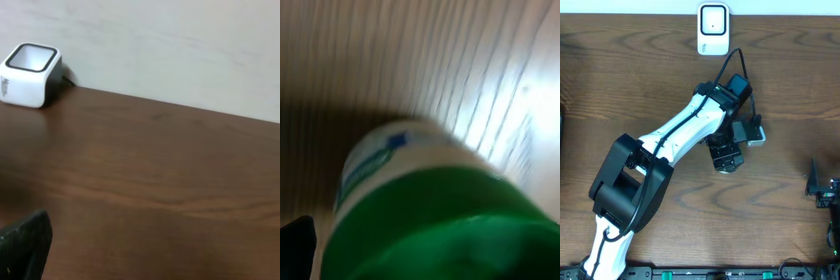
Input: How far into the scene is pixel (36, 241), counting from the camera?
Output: Around 8.8 cm
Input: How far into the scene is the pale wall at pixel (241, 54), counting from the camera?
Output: Around 52.1 cm
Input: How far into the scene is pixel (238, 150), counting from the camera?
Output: Around 45.0 cm
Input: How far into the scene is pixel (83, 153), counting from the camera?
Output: Around 39.4 cm
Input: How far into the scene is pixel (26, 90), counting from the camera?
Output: Around 48.0 cm
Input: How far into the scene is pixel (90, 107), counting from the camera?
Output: Around 52.6 cm
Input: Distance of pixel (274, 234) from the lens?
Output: Around 28.8 cm
